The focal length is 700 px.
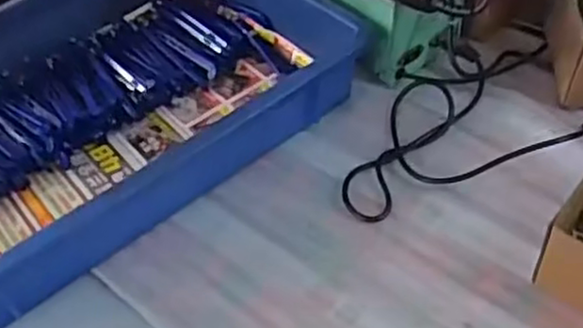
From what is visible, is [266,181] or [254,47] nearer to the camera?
[266,181]

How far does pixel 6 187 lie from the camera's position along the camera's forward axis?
1.940ft

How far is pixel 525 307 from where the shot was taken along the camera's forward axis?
492 mm

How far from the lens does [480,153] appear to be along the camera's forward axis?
1.891 feet

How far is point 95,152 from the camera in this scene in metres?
0.620

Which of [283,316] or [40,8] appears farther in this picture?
[40,8]

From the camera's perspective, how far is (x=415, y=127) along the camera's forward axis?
1.990ft

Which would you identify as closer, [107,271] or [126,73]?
[107,271]

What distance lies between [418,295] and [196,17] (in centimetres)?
37.3

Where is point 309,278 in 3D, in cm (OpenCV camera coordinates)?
(1.3, 8.6, 51.9)

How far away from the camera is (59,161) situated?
60.4 cm

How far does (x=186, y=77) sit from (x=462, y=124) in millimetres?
259

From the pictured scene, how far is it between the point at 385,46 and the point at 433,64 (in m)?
0.074

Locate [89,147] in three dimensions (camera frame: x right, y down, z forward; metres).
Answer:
(-0.181, -0.014, 0.624)

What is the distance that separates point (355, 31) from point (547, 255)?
24.0 centimetres

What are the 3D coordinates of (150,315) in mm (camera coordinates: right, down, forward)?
(-104, 111, 506)

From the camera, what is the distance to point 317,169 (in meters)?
0.587

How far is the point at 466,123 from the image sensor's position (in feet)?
1.969

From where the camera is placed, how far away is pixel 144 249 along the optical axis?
1.784 feet

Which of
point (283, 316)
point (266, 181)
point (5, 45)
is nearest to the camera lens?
point (283, 316)

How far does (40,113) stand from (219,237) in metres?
0.216

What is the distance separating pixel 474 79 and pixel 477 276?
19.5cm

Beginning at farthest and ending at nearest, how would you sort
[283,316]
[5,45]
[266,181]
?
[5,45] > [266,181] > [283,316]
